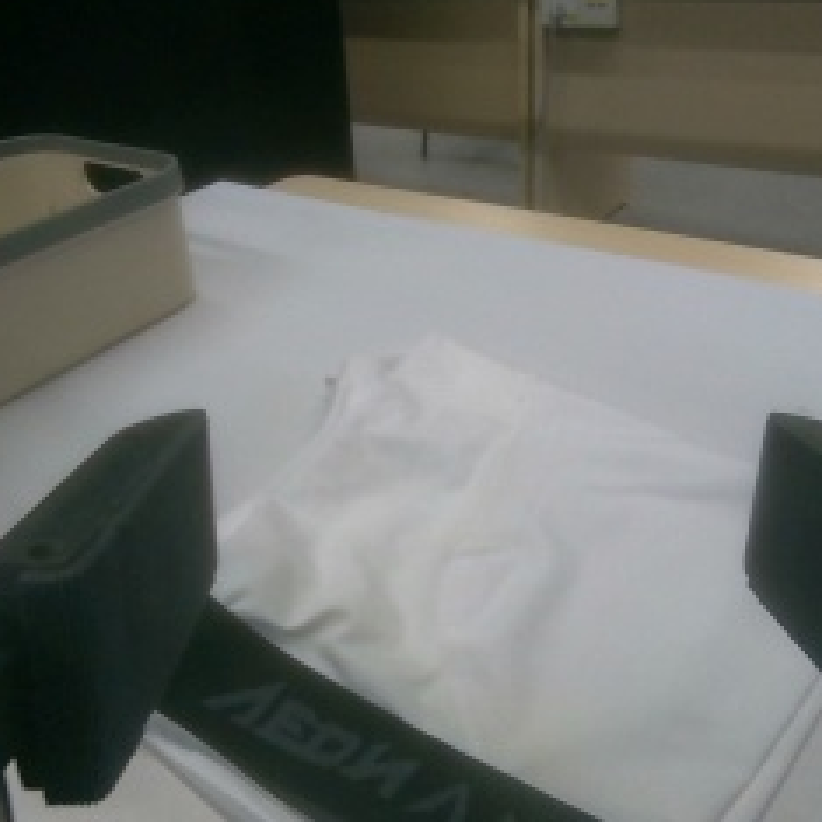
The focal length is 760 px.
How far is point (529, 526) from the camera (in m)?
0.31
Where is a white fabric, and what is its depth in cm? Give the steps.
Position in the image: (480, 554)
Edges: (302, 455), (815, 712)
Size in the image = √((815 - 302)² + (712 - 455)²) = 574 px
True size ≈ 22.5 cm
Distance = focal length · true size / size in the image = 760 · 22.5 / 574 = 29.8 cm
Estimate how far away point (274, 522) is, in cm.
32.1
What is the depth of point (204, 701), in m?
0.24
